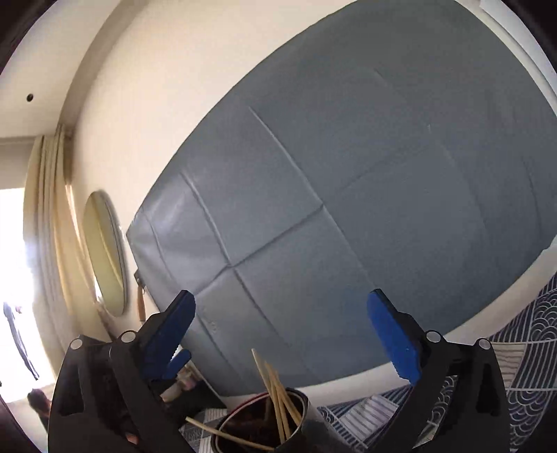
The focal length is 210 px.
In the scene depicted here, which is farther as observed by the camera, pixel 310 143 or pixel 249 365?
pixel 249 365

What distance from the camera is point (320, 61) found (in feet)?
0.92

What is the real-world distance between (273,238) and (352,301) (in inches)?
6.62

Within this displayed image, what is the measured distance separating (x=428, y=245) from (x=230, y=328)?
419 millimetres

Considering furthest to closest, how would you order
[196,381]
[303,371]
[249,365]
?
1. [196,381]
2. [249,365]
3. [303,371]

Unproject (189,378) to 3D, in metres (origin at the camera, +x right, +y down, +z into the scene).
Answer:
(-0.280, 0.464, 0.520)

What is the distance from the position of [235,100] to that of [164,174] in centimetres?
25.3

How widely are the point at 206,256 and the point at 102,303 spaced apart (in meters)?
1.02

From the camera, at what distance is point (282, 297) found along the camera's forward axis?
1.201 ft

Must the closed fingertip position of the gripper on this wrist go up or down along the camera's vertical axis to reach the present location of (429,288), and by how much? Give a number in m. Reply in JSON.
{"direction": "down", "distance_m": 0.050}

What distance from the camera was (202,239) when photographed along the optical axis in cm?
43.3

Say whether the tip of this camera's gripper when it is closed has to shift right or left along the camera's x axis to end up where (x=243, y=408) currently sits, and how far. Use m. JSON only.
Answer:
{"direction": "left", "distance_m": 0.040}

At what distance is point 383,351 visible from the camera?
0.987 ft

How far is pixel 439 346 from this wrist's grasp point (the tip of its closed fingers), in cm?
9.6

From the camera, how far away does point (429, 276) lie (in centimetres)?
25.9

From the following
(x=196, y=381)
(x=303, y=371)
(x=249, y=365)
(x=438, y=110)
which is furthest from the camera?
(x=196, y=381)

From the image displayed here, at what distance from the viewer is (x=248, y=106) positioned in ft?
1.15

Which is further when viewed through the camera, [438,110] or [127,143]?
[127,143]

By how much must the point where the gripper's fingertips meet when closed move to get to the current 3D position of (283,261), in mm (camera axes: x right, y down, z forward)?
(9, 13, 227)

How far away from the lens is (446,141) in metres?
0.22

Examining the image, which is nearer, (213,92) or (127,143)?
(213,92)

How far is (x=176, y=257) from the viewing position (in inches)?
18.93

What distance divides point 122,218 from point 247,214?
543mm

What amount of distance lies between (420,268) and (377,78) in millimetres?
305

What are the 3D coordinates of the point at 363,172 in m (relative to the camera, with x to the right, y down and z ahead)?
(0.124, -0.086, 0.285)

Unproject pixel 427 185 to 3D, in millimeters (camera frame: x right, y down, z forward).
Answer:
(213, -66, 247)

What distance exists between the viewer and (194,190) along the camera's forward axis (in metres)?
0.43
